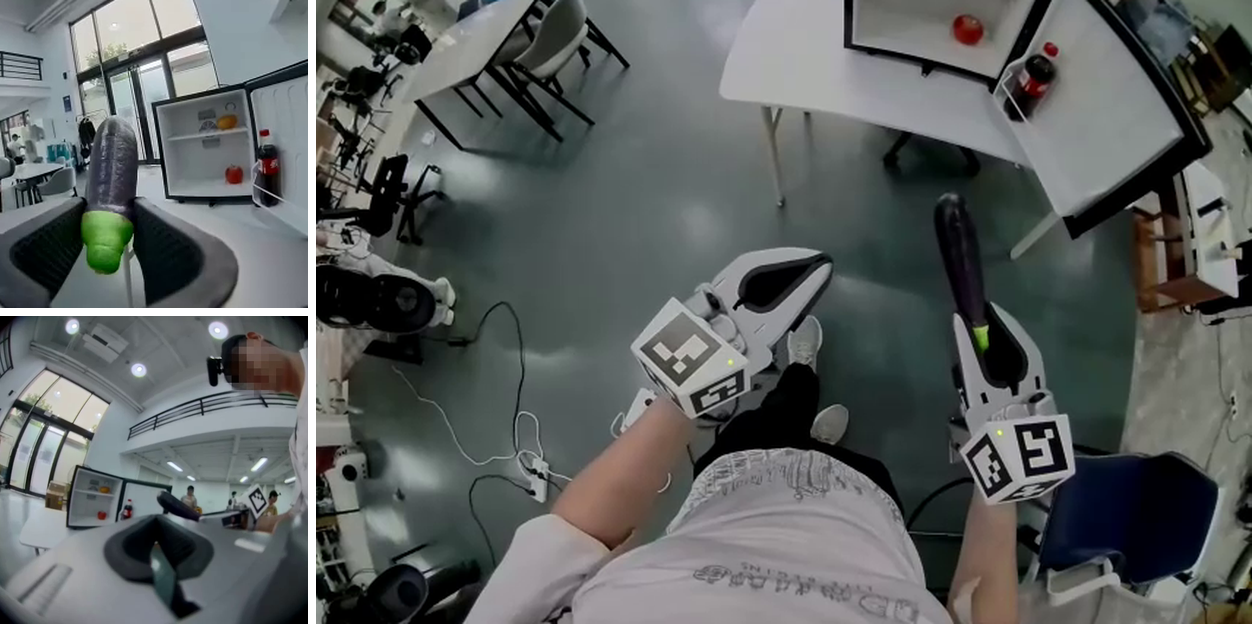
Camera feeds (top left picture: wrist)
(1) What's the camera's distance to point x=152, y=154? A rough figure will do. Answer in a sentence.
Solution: The estimated depth of point x=152, y=154 from the camera is 4.1 m.
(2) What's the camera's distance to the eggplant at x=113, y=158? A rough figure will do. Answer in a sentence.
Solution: The estimated depth of the eggplant at x=113, y=158 from the camera is 0.1 m.
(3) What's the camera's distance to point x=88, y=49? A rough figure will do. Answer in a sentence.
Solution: The estimated depth of point x=88, y=49 from the camera is 3.9 m.
